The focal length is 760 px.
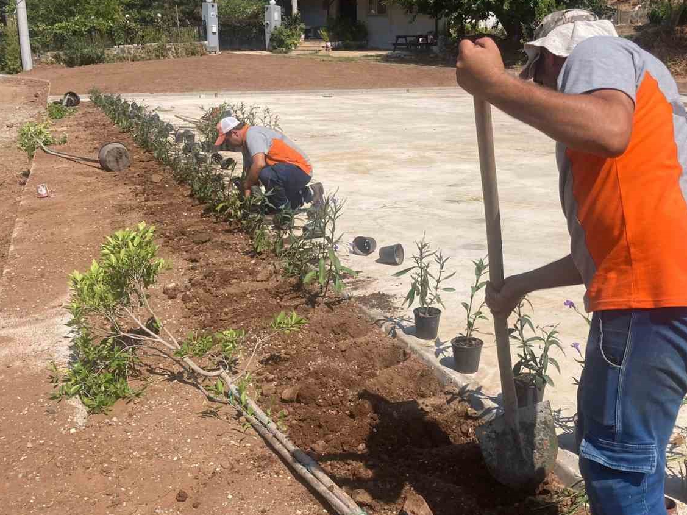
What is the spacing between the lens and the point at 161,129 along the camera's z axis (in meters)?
10.3

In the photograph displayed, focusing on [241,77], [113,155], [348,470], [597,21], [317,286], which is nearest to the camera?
[597,21]

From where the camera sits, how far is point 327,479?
2.86 metres

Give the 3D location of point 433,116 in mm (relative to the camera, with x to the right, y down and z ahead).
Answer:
(1834, -2861, 15235)

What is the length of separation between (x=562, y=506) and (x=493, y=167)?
1.33 metres

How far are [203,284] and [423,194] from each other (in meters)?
3.44

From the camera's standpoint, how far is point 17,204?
8.54 meters

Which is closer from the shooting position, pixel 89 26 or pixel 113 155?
pixel 113 155

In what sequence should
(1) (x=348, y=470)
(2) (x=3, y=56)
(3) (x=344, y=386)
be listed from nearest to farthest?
(1) (x=348, y=470) < (3) (x=344, y=386) < (2) (x=3, y=56)

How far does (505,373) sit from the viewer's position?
2672mm

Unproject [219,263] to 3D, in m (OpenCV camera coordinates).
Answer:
(-0.91, 0.04, 5.61)

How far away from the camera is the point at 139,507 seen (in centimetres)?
291

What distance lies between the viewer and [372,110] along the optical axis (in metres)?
16.4

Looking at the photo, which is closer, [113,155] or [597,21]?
[597,21]

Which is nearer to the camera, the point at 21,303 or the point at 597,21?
the point at 597,21

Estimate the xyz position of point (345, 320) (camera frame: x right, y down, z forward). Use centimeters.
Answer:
(1, 37, 445)

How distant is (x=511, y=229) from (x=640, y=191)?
484cm

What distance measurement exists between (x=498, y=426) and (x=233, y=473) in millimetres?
1073

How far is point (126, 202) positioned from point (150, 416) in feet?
14.9

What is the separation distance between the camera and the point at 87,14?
111ft

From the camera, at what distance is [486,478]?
294 cm

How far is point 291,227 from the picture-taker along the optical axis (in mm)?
5425

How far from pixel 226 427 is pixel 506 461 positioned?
128 centimetres
